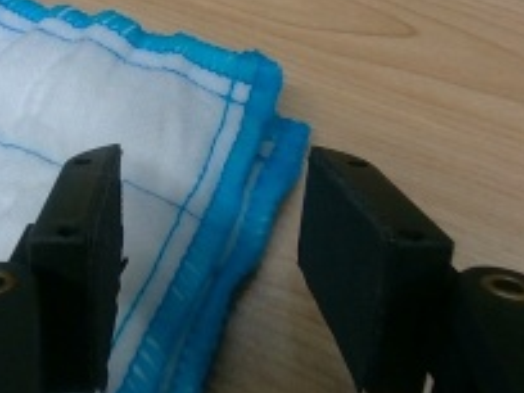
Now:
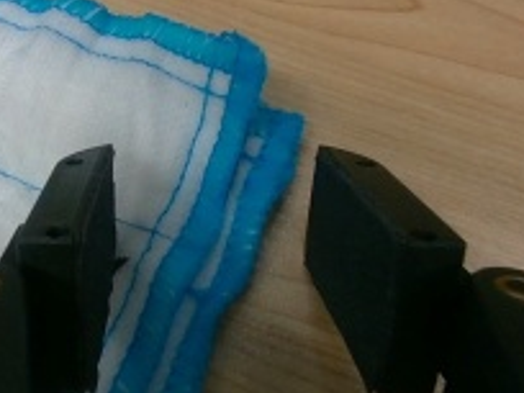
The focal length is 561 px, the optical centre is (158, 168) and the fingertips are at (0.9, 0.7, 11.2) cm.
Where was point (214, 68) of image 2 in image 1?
[236, 79]
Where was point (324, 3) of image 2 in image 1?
[331, 28]
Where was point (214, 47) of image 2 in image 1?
[236, 62]
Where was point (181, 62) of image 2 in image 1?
[206, 74]
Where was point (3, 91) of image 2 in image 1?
[50, 91]
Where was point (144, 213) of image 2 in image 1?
[173, 193]
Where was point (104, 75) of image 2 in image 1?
[138, 81]
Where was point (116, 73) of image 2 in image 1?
[150, 79]
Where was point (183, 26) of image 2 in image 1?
[209, 44]
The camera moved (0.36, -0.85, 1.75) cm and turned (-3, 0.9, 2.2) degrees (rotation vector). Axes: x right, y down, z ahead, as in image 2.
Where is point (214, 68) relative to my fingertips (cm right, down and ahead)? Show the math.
In image 1: (236, 79)
Lens distortion: small
With the camera's turn undone = (236, 79) rotated by (3, -0.9, -2.2) degrees = (224, 46)
Shift in y = 46 - 68 = -22 px
Pixels from centre = 46 - 168 = -122 px
Depth = (focal length · move down - pixels from centre · move ahead) / shift = (561 · (-0.85) - (-122) · 1.75) / (-22) = (-476.85 - (-213.5)) / (-22) = -263.35 / (-22) = 12.0 cm
Right of the camera = (x - centre x) · depth / focal length = (214 - 158) · 12.0 / 561 = 1.2 cm
Down from the camera = (y - centre y) · depth / focal length = (68 - 168) · 12.0 / 561 = -2.1 cm
Offset = (right, down, depth) - fingertips = (1.2, -2.1, 12.0) - (0.9, 0.7, 11.2) = (0.3, -2.8, 0.8) cm
Would closing now pinch that exact spot? no
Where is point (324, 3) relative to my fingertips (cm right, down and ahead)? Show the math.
In image 1: (331, 28)
Lens distortion: small
With the camera's turn undone = (331, 28) rotated by (3, -0.9, -2.2) degrees = (318, -9)
Shift in y = -9 - 3 = -12 px
Pixels from centre = -9 - 168 = -177 px
Depth = (focal length · move down - pixels from centre · move ahead) / shift = (561 · (-0.85) - (-177) · 1.75) / (-12) = (-476.85 - (-309.75)) / (-12) = -167.1 / (-12) = 13.9 cm
Right of the camera = (x - centre x) · depth / focal length = (324 - 158) · 13.9 / 561 = 4.1 cm
Down from the camera = (y - centre y) · depth / focal length = (3 - 168) · 13.9 / 561 = -4.1 cm
Offset = (right, down, depth) - fingertips = (4.1, -4.1, 13.9) - (0.9, 0.7, 11.2) = (3.2, -4.8, 2.7) cm
Would closing now pinch that exact spot? no
